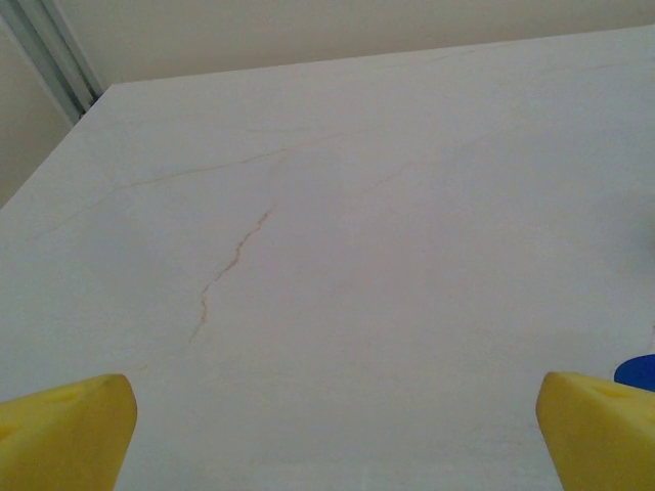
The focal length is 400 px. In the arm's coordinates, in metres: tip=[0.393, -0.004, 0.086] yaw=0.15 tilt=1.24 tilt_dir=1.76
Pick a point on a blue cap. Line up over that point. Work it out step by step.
Blue cap: pixel (637, 369)
Going straight down, the gripper lands at: (355, 483)
Offset right in the image: about 0.104 m
Offset up in the image: about 0.029 m
Image right, in the arm's axes = (cos(yaw), sin(yaw)) = (cos(0.15), sin(0.15)) = (0.989, 0.149)
Image up, in the arm's axes = (-sin(yaw), cos(yaw)) = (-0.149, 0.989)
Move = offset right * image right + offset up * image up = 0.104 * (0.989, 0.149) + 0.029 * (-0.149, 0.989) = (0.099, 0.044) m
Goal = tip + move = (0.393, -0.004) + (0.099, 0.044) = (0.492, 0.040) m
Length of the move = sqrt(0.099^2 + 0.044^2) = 0.108 m
Lined up already (within 0.02 m)? 0.108 >= 0.02, so no
